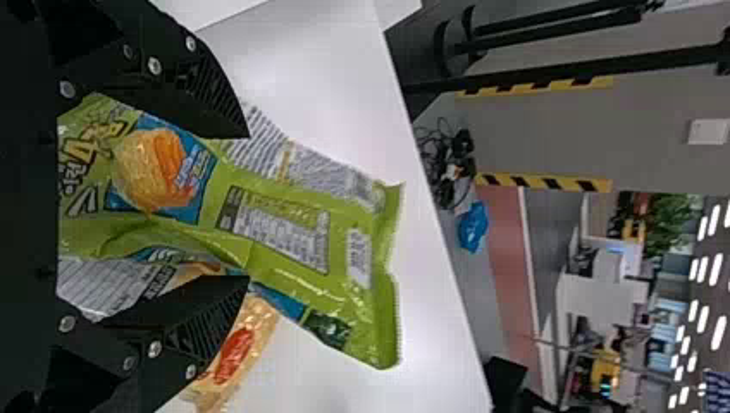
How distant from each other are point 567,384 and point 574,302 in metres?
2.46

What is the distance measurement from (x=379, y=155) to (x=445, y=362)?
0.47m

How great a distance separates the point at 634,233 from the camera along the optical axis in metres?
7.38

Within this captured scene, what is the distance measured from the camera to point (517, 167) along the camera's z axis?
7.476ft

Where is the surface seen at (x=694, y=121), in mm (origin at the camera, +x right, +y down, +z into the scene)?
(1443, -373, 1653)

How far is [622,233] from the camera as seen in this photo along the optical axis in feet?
23.50

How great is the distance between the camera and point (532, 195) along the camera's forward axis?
3.81 metres

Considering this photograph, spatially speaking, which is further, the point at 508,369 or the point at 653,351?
the point at 653,351

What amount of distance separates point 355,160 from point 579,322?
26.499 feet

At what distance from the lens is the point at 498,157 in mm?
2314

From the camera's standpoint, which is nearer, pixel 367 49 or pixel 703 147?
pixel 367 49

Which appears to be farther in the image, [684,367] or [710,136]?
[684,367]

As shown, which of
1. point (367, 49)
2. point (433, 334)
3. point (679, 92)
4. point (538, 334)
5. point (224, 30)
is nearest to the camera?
point (224, 30)

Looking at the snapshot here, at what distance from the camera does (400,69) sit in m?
1.77

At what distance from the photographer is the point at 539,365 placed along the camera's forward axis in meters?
4.73

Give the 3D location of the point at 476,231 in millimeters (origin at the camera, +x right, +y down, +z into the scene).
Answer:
(686, 173, 2442)

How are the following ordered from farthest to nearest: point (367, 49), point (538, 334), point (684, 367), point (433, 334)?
point (684, 367) > point (538, 334) > point (433, 334) > point (367, 49)

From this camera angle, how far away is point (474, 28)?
7.601 ft

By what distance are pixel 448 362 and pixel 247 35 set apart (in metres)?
0.69

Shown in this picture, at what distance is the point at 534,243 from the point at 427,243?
3843 millimetres

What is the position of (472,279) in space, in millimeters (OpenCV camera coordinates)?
(744, 548, 2736)

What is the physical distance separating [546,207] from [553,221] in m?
0.49

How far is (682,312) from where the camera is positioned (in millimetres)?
10073
